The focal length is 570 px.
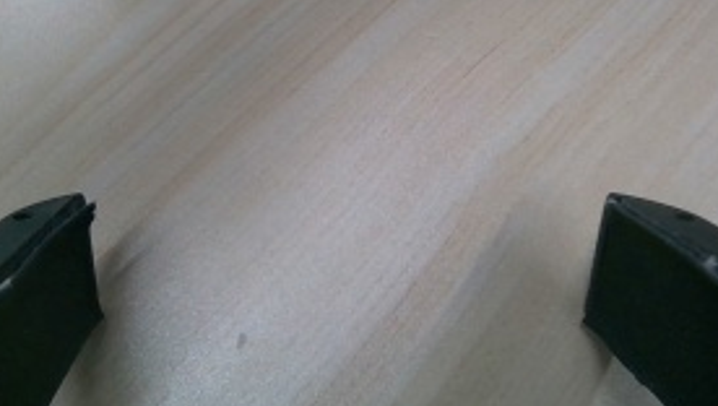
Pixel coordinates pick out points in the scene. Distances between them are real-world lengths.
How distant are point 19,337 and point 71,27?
85 millimetres

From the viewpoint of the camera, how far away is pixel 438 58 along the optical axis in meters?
0.130

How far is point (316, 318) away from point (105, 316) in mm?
38

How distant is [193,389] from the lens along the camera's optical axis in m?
0.093

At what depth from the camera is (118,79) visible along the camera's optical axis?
117 mm

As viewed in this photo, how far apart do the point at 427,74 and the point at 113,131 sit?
0.069 m

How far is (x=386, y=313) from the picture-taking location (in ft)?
0.339

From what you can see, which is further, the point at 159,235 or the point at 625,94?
the point at 625,94

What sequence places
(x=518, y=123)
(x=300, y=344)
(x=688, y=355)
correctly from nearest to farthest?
1. (x=688, y=355)
2. (x=300, y=344)
3. (x=518, y=123)

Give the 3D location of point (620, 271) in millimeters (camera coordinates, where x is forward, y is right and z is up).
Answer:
(85, 36, -10)

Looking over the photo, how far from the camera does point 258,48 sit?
0.125m

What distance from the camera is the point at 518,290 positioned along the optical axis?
0.108 meters

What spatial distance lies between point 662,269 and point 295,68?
8.0 centimetres

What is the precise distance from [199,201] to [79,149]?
2.8 cm

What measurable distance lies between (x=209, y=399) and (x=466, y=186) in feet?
0.207

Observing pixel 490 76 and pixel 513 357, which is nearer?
pixel 513 357

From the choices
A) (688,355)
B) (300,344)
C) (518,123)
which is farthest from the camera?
(518,123)

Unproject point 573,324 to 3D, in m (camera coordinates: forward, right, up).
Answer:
(0.107, 0.038, -0.021)

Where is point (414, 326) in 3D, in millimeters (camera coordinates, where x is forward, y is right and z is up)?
(103, 9, -22)

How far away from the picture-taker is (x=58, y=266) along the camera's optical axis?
7.4cm

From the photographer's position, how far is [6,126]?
10.9 cm

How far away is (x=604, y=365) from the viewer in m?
0.105

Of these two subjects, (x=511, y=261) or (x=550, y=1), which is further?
(x=550, y=1)
